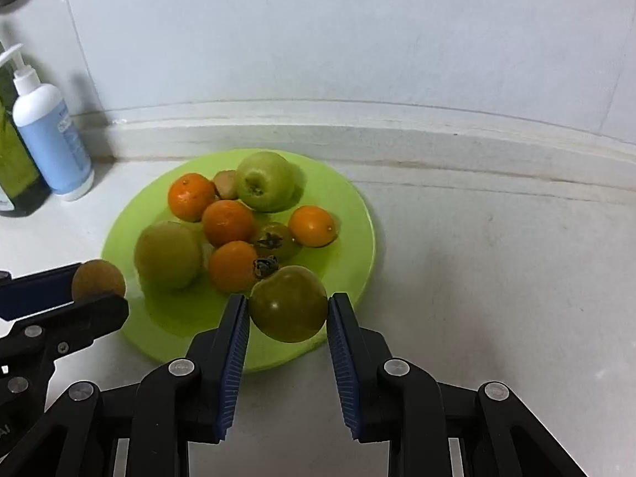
Input: Which has the larger distance to the camera, the green persimmon or the lime green plate?
Output: the lime green plate
Input: Find the true width of the green persimmon.
Output: 0.028m
Input: Tell me how far into the scene the white-and-blue pump bottle sits, measured from the camera.
Output: 0.284m
